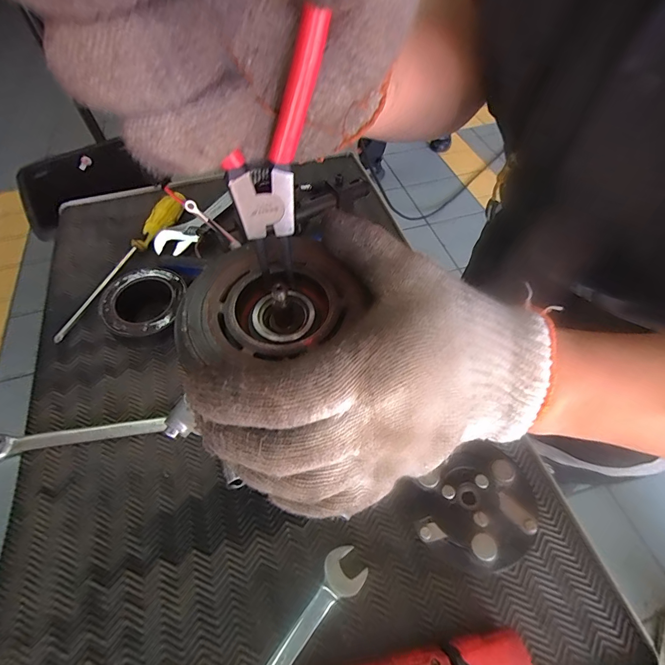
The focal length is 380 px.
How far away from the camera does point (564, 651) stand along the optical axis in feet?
0.88

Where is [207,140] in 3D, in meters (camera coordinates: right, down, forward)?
(-0.041, -0.063, 0.125)

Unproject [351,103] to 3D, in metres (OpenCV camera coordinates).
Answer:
(0.008, -0.094, 0.155)

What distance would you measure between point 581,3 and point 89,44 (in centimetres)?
20.5

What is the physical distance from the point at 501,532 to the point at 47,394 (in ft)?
1.44

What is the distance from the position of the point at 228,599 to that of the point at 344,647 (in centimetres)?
9.0

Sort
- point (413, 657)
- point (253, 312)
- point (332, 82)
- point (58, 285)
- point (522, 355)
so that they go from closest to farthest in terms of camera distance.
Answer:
point (332, 82), point (522, 355), point (253, 312), point (413, 657), point (58, 285)

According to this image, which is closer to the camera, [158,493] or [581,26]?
[581,26]

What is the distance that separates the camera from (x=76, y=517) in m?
0.32

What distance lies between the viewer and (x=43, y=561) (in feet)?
0.97

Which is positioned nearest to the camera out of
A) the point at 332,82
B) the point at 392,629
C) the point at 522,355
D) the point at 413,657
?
the point at 332,82

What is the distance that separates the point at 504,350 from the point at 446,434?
0.155 ft

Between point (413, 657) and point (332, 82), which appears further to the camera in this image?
point (413, 657)

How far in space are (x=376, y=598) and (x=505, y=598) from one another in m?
0.10

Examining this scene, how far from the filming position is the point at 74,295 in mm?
453

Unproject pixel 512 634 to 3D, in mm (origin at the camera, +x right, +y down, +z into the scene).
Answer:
(120, 201, 253)

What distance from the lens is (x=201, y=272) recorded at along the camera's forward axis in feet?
1.48

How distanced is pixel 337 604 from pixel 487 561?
115 millimetres

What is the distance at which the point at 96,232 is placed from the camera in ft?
1.74

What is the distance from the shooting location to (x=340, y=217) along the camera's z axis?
205 millimetres

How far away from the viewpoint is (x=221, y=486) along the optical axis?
0.34 m

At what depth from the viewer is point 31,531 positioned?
312 millimetres

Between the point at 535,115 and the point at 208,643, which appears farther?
the point at 208,643
